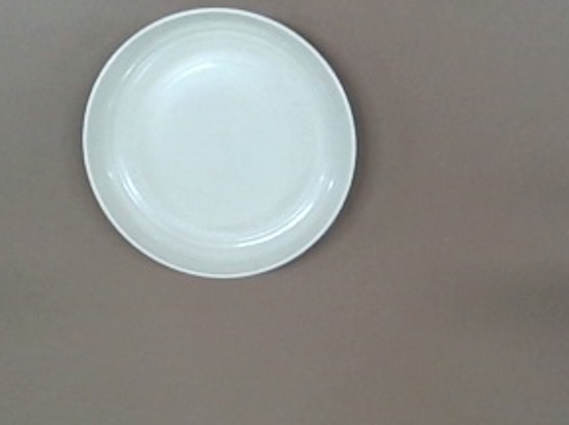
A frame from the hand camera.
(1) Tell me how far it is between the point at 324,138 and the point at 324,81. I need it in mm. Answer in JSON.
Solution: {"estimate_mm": 43}
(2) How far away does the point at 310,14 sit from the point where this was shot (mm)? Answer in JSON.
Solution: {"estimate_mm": 546}
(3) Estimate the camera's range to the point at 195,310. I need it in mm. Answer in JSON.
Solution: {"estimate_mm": 613}
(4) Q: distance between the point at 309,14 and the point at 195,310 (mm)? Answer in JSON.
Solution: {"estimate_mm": 248}
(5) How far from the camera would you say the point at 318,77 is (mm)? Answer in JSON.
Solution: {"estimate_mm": 541}
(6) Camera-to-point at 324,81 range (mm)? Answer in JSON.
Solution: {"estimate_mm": 540}
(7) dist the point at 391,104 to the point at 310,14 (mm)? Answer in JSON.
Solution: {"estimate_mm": 89}
